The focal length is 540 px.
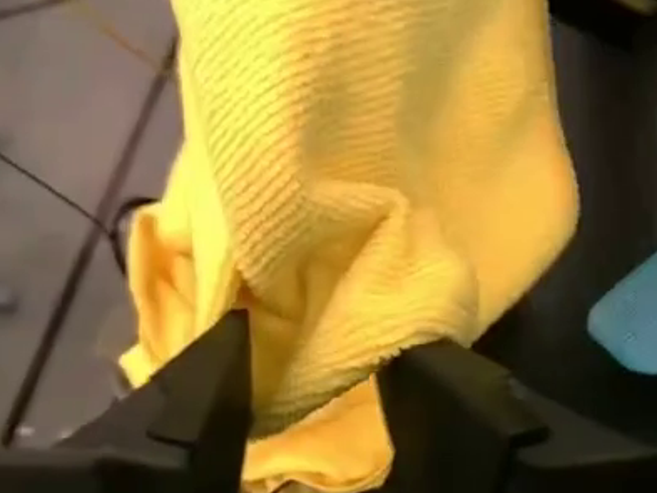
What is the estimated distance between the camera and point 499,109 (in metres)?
0.143

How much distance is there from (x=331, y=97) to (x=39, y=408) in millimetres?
1922

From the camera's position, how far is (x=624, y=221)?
37.7cm

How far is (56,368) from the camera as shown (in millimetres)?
1737

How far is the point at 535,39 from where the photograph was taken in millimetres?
145

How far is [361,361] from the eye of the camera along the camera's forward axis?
0.316 ft

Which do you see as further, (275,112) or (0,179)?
(0,179)

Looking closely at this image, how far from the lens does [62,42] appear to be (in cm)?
291.1

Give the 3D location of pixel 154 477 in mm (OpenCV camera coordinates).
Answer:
(-15, 19, 44)

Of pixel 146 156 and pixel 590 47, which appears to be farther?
pixel 146 156

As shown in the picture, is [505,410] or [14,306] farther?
[14,306]

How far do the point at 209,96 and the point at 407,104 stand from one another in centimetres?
4.3

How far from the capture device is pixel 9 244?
7.110 ft

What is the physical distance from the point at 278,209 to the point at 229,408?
0.132 ft

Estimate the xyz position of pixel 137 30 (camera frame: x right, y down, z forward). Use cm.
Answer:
(-97.3, -110.1, 266.6)

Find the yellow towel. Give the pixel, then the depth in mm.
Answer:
(316, 381), 100 mm

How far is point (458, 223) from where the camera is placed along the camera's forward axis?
0.466ft

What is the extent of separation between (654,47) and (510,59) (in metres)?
0.362
